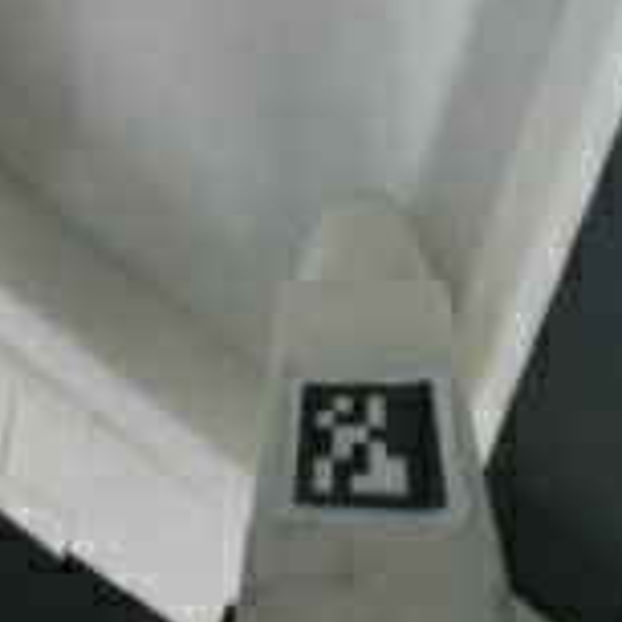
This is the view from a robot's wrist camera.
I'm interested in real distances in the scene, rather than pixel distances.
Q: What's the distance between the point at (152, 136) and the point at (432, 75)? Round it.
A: The distance is about 6 centimeters.
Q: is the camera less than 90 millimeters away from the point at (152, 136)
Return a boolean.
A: False
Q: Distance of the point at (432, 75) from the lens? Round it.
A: Its depth is about 13 centimeters.
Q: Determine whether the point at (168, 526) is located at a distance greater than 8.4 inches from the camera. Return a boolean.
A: False
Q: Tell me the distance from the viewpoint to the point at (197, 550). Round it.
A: About 13 centimeters from the camera.
